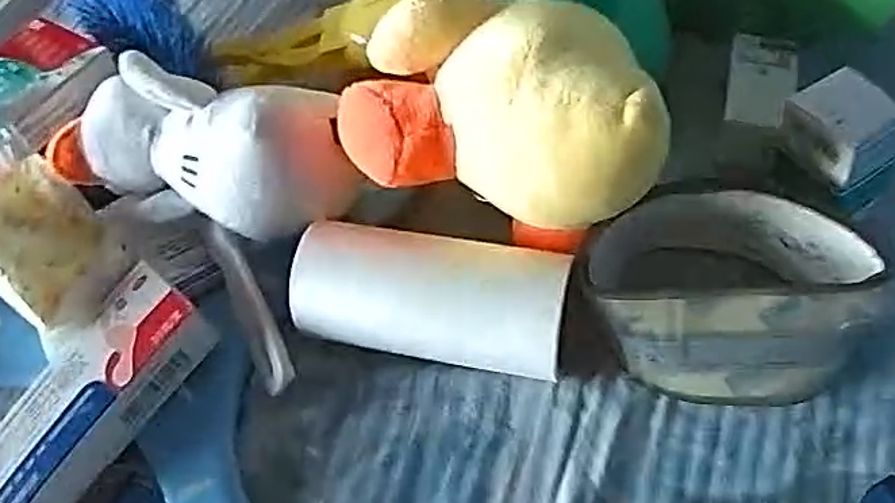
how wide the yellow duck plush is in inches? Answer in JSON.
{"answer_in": 2.7}

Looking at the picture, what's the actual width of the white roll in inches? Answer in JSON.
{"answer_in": 1.6}

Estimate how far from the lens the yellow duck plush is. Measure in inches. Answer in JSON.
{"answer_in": 9.8}

